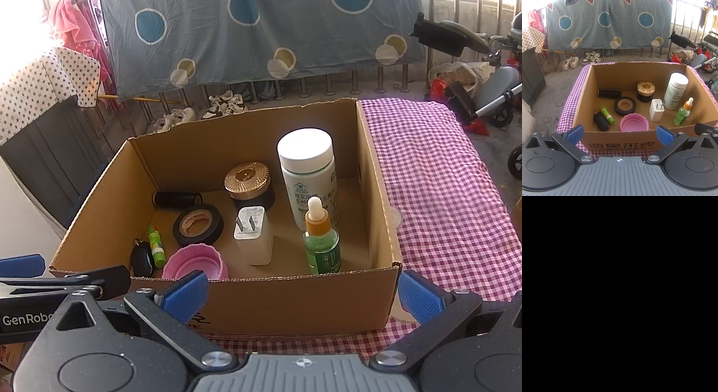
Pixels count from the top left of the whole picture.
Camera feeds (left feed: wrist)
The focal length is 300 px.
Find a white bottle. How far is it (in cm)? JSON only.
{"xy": [311, 177], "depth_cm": 26.3}
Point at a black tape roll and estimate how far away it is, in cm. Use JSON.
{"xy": [198, 225], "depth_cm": 35.1}
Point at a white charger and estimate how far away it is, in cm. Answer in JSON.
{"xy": [253, 235], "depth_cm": 27.4}
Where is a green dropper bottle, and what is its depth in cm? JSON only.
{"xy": [321, 241], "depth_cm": 24.3}
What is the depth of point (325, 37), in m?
1.283
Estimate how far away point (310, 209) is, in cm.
22.9
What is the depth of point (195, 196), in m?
0.366
